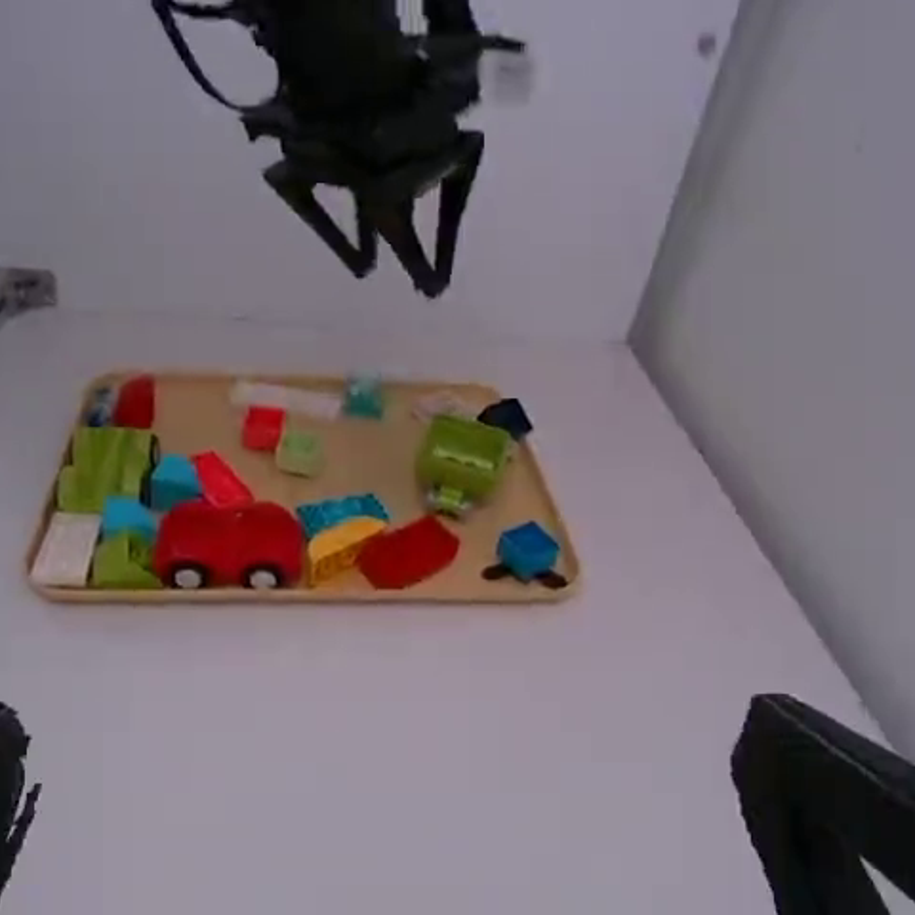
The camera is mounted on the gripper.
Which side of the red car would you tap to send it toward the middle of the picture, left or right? left
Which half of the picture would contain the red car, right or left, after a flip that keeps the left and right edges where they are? left
